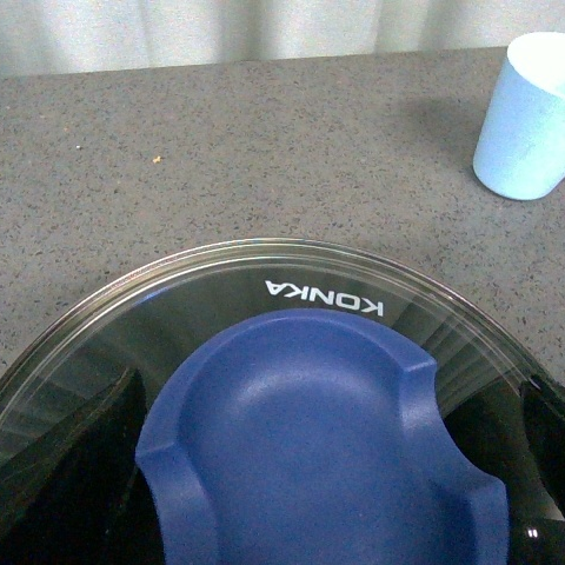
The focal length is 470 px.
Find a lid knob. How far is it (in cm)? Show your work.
Location: (316, 447)
Opposite edges: (140, 437), (450, 437)
Size in the image = 450 - 140 = 310 px
Actual size ~ 5.2 cm
Depth = focal length * actual size / size in the image = 470 * 5.2 / 310 = 7.9 cm
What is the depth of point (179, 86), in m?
0.370
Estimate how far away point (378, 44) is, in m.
0.425
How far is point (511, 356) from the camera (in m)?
0.139
